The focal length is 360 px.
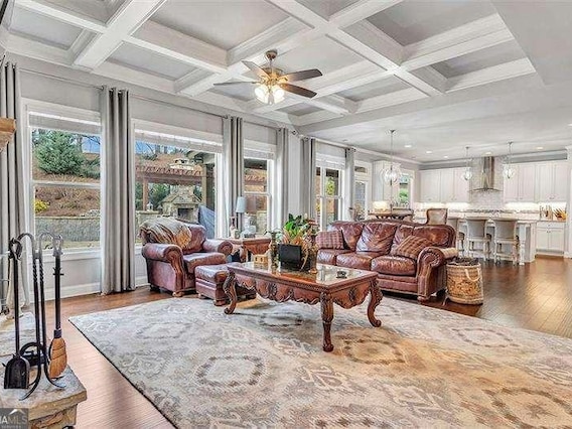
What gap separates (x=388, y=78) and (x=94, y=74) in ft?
13.0

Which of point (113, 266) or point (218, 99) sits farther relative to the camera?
point (218, 99)

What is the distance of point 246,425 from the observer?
1.90 m

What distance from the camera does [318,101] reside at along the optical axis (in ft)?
19.0

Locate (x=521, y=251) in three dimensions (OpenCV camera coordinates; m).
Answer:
(5.00, 0.78, 7.61)

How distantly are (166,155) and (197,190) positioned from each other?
0.78 m

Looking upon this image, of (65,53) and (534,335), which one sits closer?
(534,335)

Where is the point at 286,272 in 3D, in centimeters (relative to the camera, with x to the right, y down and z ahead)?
(1, 55, 342)

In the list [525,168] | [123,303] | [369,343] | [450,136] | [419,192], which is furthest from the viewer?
[419,192]

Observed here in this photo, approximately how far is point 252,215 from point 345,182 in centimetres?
308

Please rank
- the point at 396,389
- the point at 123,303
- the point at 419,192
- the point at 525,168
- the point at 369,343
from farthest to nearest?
the point at 419,192, the point at 525,168, the point at 123,303, the point at 369,343, the point at 396,389

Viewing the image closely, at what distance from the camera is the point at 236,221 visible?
6.20 metres

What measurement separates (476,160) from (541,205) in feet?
6.74

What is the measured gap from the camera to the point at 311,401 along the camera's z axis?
2130 millimetres

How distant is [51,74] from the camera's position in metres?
4.39

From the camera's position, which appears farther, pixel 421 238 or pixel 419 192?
pixel 419 192

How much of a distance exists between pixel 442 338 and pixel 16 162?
15.7 ft

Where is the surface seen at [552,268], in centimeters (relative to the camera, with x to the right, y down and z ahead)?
(521, 105, 701)

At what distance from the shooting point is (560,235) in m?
8.84

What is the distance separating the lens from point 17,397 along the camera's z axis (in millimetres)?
1651

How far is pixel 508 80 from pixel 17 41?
19.4 feet

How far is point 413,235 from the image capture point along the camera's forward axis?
5115 mm

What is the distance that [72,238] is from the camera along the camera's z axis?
15.8 ft
